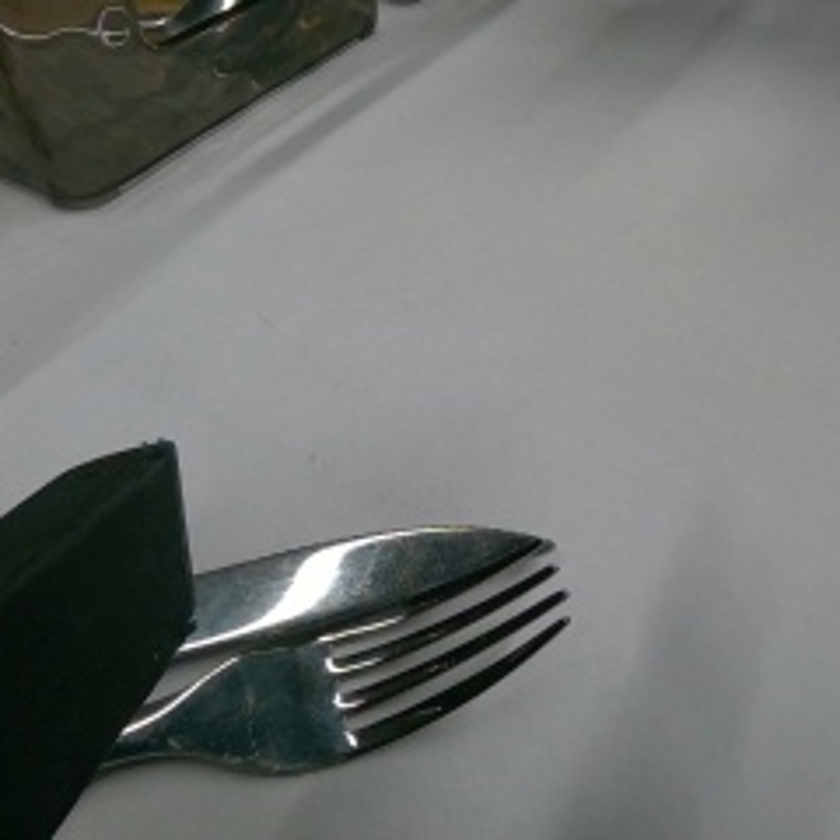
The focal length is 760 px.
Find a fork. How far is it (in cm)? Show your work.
Pixel: (264, 715)
Edge pixels: (322, 639), (356, 757)
Size in the image = √((356 − 322)² + (757 − 639)²) = 123 px
True size ≈ 2.1 cm
Depth = focal length × true size ÷ size in the image = 760 × 2.1 ÷ 123 = 13.0 cm
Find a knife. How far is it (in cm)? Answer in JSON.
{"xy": [274, 600], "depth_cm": 13.9}
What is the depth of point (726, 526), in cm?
16.2
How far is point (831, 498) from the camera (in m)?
0.17
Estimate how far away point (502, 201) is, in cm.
22.9
